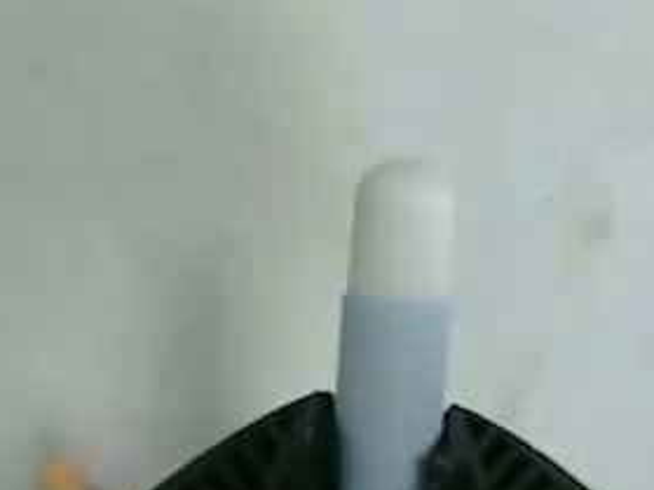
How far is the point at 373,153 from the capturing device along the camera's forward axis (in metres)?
0.175

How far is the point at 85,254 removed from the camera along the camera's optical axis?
18.1 cm

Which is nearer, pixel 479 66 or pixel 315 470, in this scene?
pixel 315 470

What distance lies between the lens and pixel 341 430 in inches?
5.17

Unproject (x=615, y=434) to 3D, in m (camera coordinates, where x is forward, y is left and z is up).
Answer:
(0.176, -0.049, -0.032)

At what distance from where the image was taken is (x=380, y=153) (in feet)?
0.573

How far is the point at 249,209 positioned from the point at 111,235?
2.3 centimetres

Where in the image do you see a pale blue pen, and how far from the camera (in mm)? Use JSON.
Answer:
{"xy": [387, 352], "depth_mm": 129}

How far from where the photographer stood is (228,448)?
0.401 ft

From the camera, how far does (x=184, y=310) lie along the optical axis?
0.180 m

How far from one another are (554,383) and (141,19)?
0.091m

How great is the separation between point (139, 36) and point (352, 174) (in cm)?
4.1

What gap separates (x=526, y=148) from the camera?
0.567 ft

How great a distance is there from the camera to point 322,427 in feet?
0.423

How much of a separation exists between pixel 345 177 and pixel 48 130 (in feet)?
0.162

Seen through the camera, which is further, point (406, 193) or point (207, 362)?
point (207, 362)

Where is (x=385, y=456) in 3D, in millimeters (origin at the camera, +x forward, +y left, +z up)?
(129, -7, -26)
